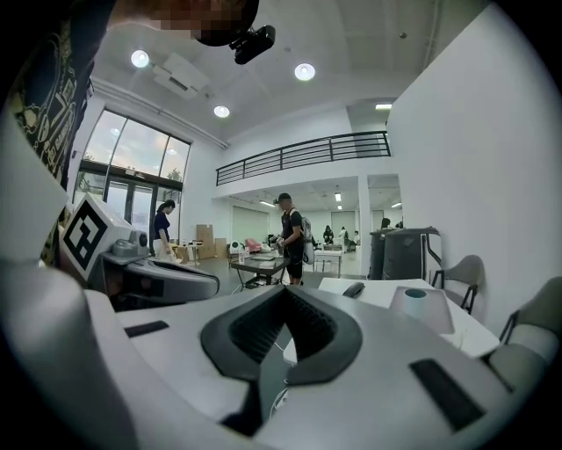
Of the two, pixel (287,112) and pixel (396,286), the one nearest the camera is pixel (396,286).
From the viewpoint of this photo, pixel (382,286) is 0.6 m away.
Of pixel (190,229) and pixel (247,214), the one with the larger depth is pixel (247,214).
